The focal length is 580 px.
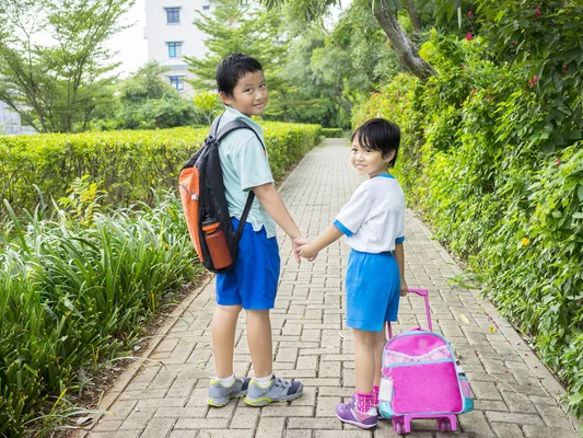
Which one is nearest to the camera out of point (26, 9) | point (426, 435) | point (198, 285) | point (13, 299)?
point (426, 435)

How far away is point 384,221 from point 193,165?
1051mm

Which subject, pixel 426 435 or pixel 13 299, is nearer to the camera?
pixel 426 435

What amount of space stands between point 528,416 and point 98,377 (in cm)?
252

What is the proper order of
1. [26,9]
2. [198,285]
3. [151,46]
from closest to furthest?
[198,285] → [26,9] → [151,46]

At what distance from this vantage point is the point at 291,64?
139ft

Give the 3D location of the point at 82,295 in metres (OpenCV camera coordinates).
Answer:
(-1.40, 0.51, 3.88)

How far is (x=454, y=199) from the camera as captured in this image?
20.2ft

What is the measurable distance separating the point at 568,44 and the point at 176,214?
170 inches

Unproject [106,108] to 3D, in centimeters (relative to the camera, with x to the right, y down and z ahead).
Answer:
(-1115, -663, 3500)

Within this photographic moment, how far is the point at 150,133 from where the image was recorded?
408 inches

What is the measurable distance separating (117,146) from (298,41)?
1431 inches

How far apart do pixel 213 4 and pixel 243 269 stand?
62.0m

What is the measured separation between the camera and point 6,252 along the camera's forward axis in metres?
4.10

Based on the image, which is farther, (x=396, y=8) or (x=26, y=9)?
(x=26, y=9)

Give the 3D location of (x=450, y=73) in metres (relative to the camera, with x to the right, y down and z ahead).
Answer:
(1.85, -1.69, 6.79)

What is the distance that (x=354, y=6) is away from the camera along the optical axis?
16.9m

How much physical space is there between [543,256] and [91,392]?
9.22ft

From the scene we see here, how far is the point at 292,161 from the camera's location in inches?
778

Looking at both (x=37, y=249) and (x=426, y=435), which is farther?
(x=37, y=249)

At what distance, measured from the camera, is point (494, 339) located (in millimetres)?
4180

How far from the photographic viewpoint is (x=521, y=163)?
4.20 metres

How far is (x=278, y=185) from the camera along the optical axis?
14.2m
